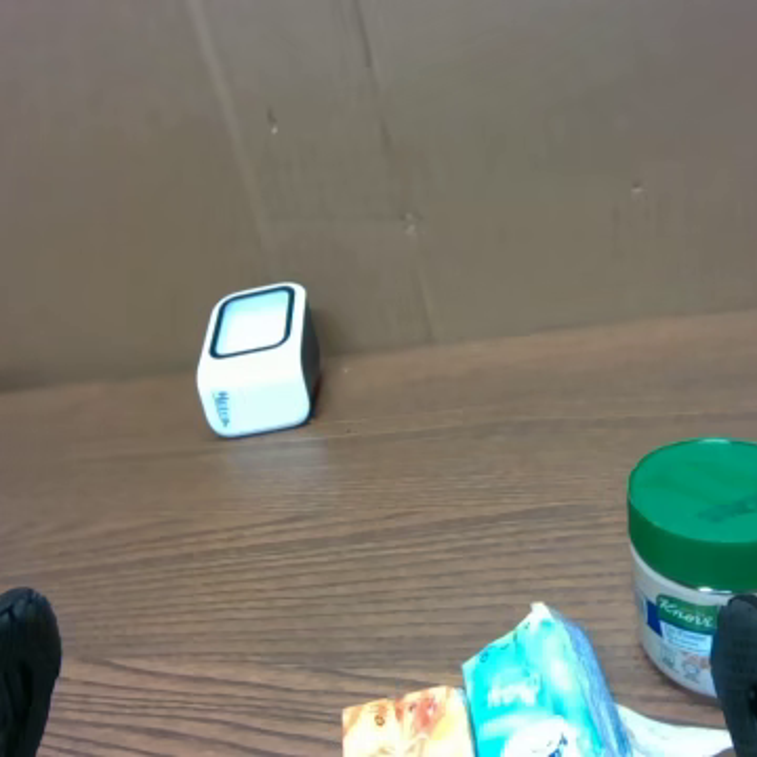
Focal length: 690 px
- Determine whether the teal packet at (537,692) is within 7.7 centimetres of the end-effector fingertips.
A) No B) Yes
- A
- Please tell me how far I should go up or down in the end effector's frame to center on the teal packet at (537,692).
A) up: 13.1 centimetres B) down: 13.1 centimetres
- B
